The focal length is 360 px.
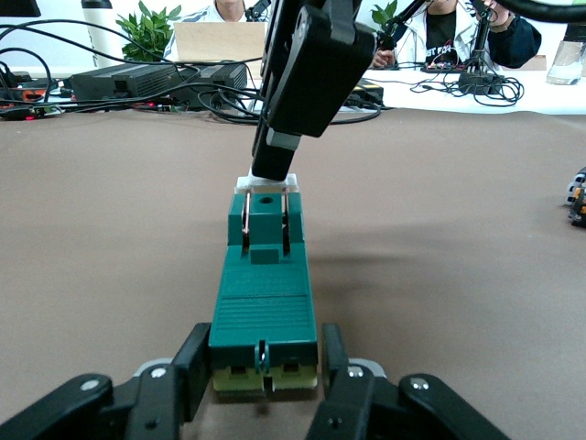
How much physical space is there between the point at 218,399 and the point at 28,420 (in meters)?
0.07

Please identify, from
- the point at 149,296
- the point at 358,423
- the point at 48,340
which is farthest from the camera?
the point at 149,296

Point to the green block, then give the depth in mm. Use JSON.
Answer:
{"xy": [265, 313], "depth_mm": 149}

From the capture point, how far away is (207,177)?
1.173 feet

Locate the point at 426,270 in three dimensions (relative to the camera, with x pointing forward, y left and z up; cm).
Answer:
(22.3, -8.2, -3.0)

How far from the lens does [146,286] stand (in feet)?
0.69

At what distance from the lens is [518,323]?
184mm

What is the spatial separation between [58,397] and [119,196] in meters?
0.25

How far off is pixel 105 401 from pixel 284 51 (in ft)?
0.54

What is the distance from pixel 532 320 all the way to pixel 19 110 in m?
0.72

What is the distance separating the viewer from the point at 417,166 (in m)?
0.39

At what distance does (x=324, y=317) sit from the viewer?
0.19 m

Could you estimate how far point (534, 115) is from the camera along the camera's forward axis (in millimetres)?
593

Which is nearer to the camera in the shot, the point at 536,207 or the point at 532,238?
the point at 532,238

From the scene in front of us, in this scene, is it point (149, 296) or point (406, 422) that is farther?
point (149, 296)

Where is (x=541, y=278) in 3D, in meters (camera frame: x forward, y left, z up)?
(0.216, -0.151, -0.033)

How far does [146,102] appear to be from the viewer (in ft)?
2.02

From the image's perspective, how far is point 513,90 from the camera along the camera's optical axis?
0.76m
